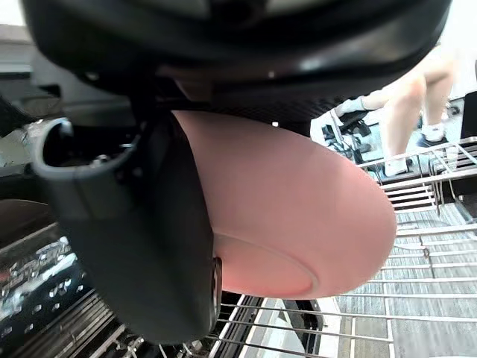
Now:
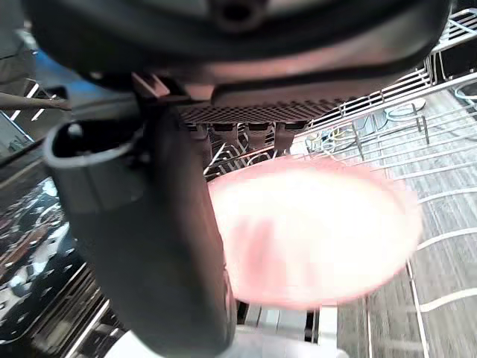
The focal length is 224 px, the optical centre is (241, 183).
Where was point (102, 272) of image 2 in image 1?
on the gripper
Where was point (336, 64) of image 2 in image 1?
on the gripper
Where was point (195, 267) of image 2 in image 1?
on the gripper
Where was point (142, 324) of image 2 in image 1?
on the gripper
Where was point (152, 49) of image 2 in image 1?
on the gripper
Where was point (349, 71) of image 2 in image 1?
on the gripper
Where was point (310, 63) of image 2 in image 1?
on the gripper
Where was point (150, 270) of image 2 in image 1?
on the gripper
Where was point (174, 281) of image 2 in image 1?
on the gripper
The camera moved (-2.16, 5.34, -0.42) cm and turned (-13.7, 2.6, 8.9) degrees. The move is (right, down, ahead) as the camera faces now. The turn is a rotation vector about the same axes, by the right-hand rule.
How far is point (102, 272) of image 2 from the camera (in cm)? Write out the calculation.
In image 1: it moves with the camera, so can't triangulate
Estimated depth: about 5.7 cm
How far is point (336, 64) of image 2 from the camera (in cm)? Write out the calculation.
In image 1: it moves with the camera, so can't triangulate
Estimated depth: about 4.7 cm
